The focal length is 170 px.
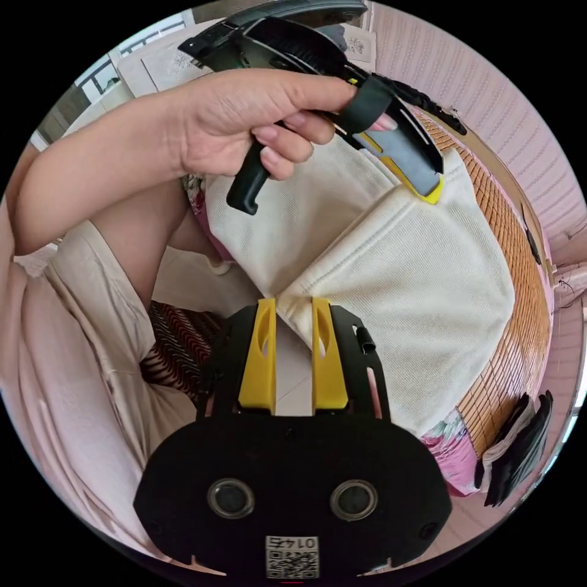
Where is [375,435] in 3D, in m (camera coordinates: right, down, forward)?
(0.026, 0.044, 0.042)

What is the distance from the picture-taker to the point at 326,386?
64 millimetres

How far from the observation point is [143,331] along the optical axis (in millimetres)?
212

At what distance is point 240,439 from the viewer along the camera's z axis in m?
0.041

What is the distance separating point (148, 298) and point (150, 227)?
0.434ft

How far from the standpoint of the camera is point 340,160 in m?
0.201

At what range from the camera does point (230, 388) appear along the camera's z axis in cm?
6.2

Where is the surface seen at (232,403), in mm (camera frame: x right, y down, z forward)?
(-24, 40, 57)

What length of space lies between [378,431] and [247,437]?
0.139ft

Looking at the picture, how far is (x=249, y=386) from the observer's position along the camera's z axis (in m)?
0.064

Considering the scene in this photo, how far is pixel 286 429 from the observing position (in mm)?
45

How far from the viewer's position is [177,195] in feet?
0.898

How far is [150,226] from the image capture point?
230 millimetres

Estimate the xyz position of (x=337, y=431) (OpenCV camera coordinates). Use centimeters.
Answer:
(1.3, 4.2, 4.4)

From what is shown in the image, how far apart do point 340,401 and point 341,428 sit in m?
0.014

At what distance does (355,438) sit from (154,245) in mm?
376
